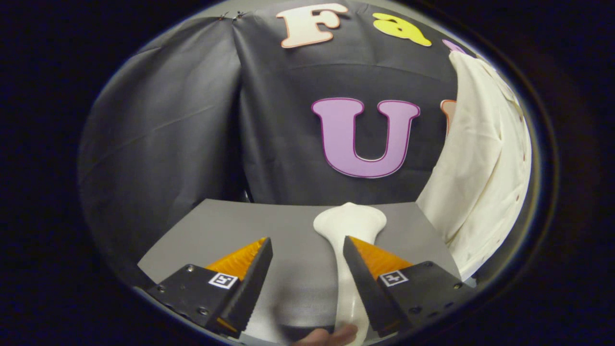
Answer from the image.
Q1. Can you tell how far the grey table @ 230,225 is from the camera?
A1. I'd say 255 mm.

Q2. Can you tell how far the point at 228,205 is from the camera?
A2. I'd say 317 mm.

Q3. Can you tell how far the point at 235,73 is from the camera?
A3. I'd say 323 mm.

